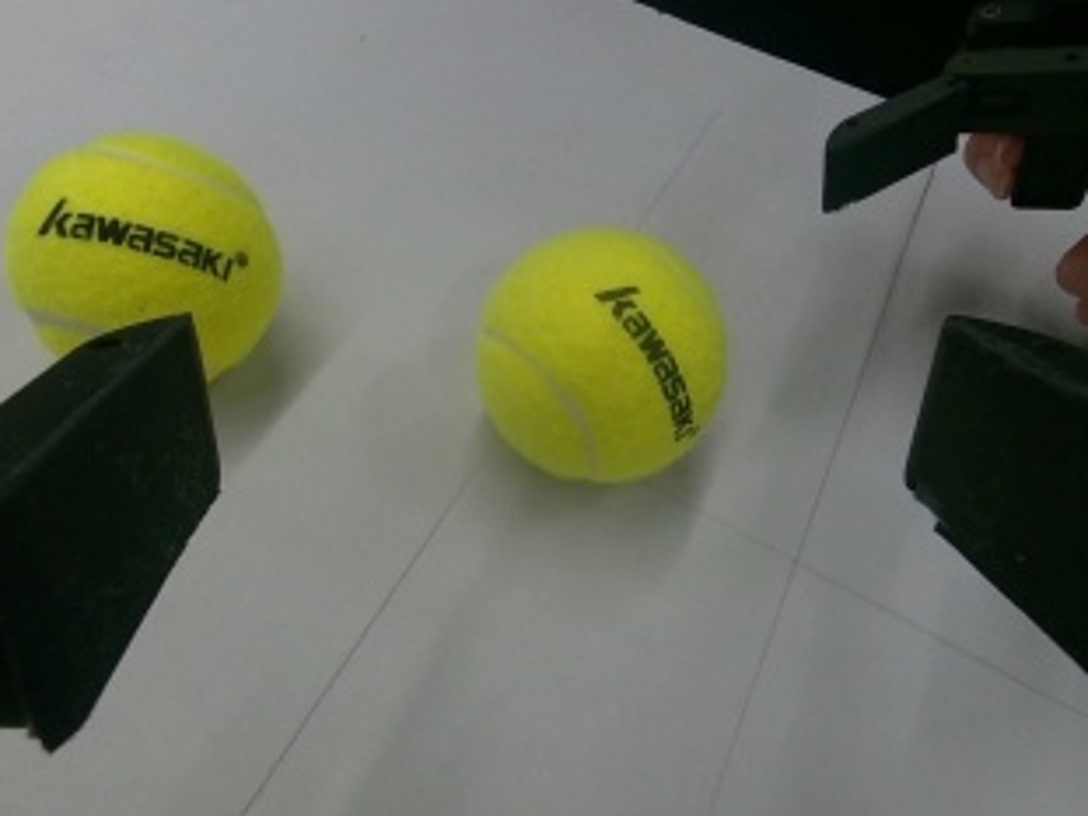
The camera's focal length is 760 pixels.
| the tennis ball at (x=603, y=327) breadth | 6.2 centimetres |
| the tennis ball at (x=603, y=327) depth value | 17.4 centimetres |
